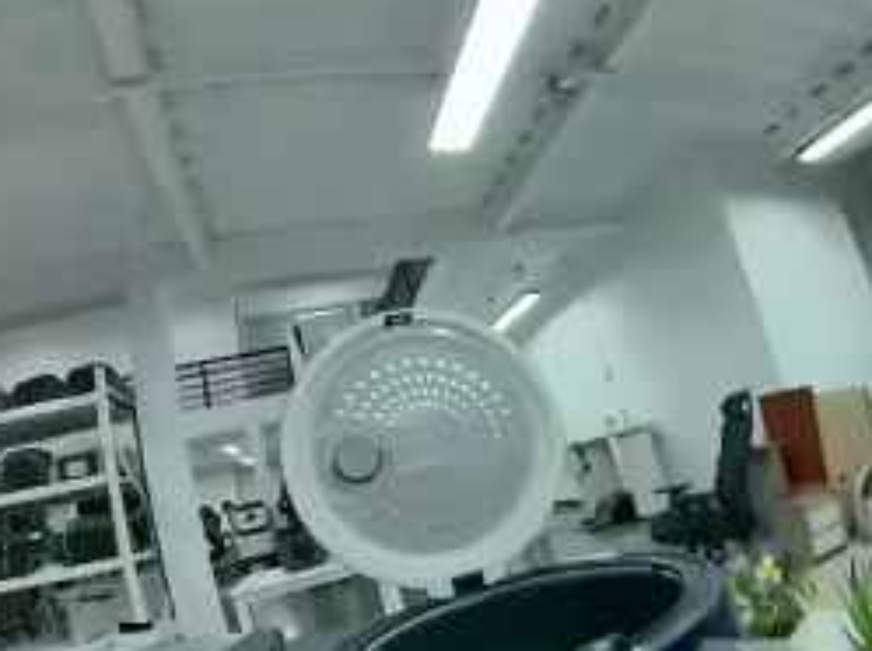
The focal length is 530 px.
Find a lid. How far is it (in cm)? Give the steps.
Position in the image: (425, 425)
Edge pixels: (281, 446), (562, 446)
Size in the image = 562 - 281 = 281 px
Real size: about 26.7 cm
Depth = focal length * real size / size in the image = 530 * 26.7 / 281 = 50.4 cm
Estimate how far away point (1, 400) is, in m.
2.340
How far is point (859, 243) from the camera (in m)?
3.585
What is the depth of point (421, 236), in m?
3.569
